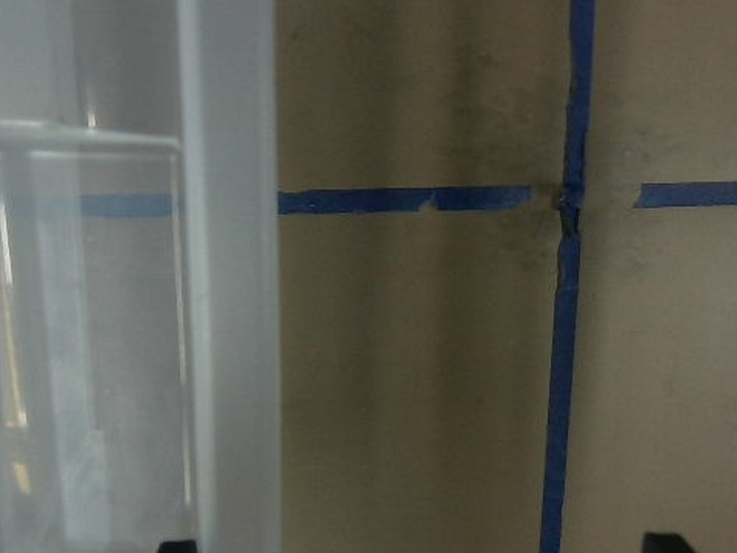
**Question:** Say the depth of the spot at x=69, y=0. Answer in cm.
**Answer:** 27.9cm

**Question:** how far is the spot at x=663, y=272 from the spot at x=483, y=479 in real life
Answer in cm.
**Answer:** 12.4cm

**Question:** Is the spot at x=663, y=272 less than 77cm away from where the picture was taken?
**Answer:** yep

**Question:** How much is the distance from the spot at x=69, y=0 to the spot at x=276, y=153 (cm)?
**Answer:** 9.7cm

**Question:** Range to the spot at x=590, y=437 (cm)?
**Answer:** 33.2cm

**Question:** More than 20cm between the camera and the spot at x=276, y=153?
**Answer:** yep

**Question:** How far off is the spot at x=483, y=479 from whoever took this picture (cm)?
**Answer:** 33.5cm

